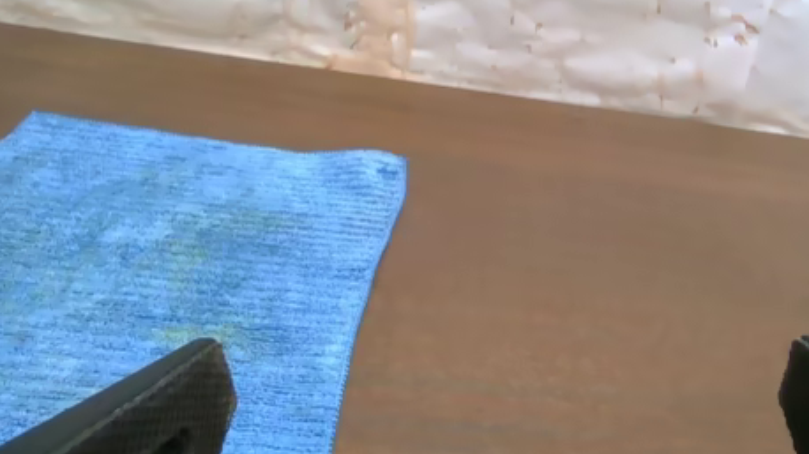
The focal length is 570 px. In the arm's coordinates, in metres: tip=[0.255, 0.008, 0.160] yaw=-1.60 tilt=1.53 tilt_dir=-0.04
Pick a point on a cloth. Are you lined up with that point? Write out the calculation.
Cloth: pixel (135, 267)
Spot straight below the gripper: below the picture
Gap right in the picture ~ -0.194 m
Gap up in the picture ~ 0.174 m
Picture right, in the arm's axes = (cos(yaw), sin(yaw)) = (cos(-1.60), sin(-1.60)) = (-0.029, -1.000)
Picture up, in the arm's axes = (-sin(yaw), cos(yaw)) = (1.000, -0.029)
Move = gap right * picture right + gap up * picture up = -0.194 * (-0.029, -1.000) + 0.174 * (1.000, -0.029) = (0.180, 0.189) m
New position = tip + move = (0.255, 0.008) + (0.180, 0.189) = (0.435, 0.197) m
Length of the move = sqrt(0.180**2 + 0.189**2) = 0.261 m
Lined up (within 0.02 m)? 0.261 >= 0.02, so no
